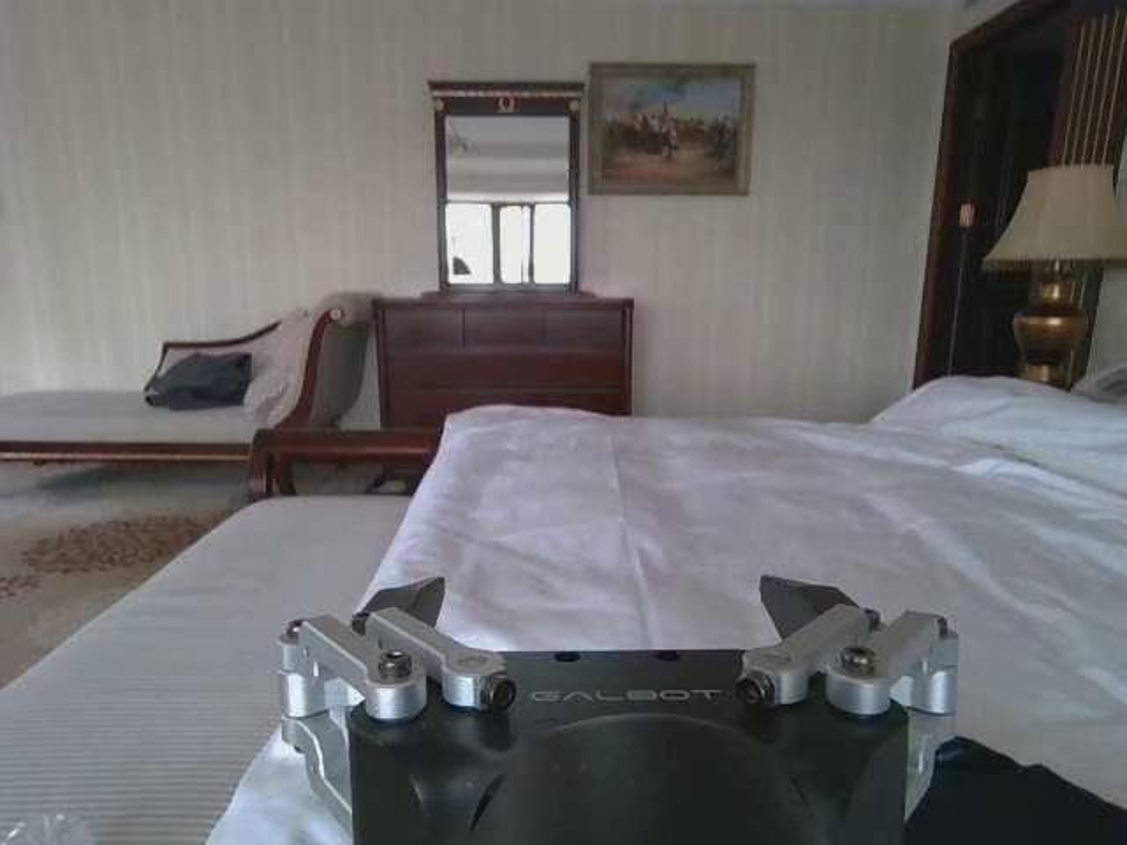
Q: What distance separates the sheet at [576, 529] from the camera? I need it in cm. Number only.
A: 91
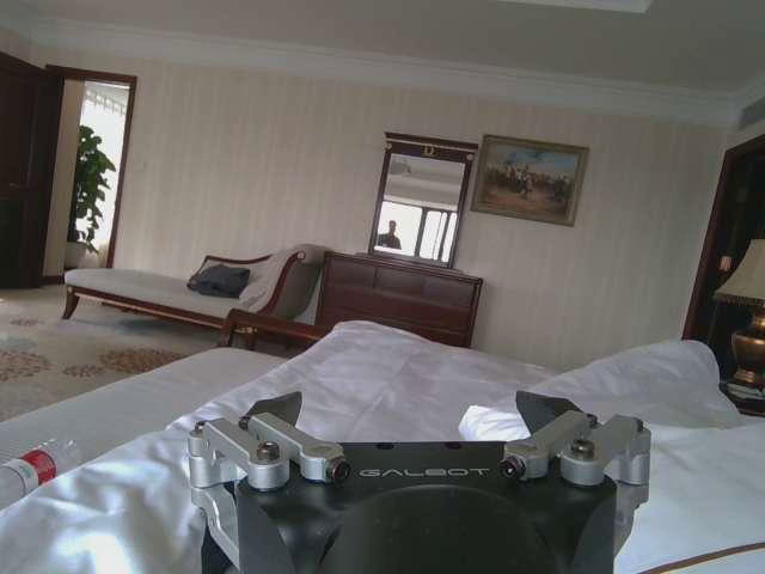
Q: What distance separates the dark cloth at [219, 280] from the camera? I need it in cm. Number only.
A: 349
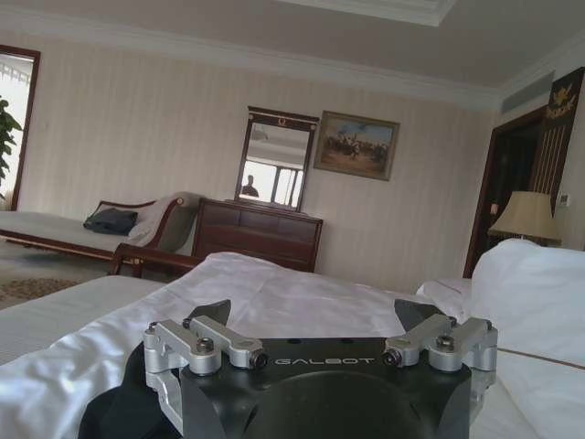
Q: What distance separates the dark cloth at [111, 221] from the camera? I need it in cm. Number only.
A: 325
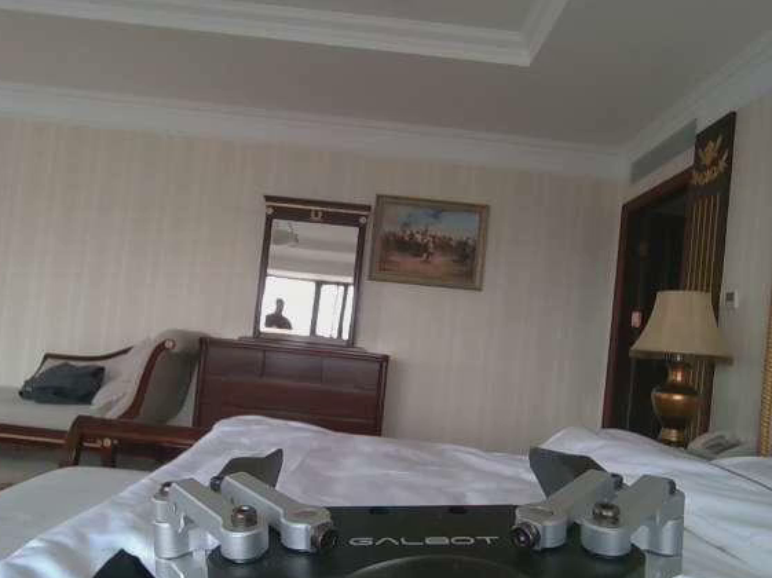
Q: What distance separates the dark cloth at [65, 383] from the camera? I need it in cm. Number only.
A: 317
